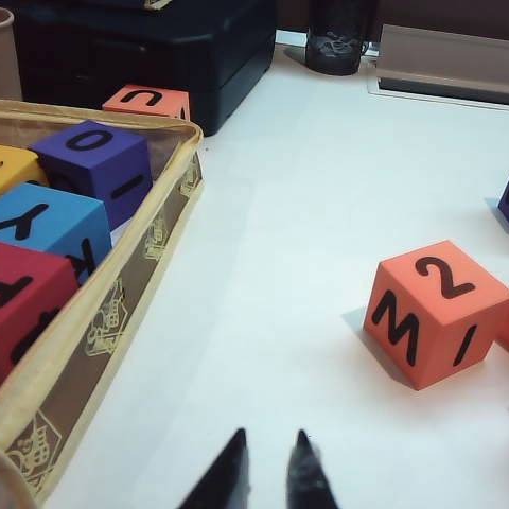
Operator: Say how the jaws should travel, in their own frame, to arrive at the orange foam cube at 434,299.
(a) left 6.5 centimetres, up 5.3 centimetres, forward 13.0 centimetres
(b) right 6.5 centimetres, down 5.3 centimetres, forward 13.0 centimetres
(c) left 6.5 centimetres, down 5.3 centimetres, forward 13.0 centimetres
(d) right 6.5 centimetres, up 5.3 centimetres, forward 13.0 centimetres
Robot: b
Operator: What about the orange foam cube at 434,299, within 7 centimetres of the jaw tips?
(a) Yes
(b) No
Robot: b
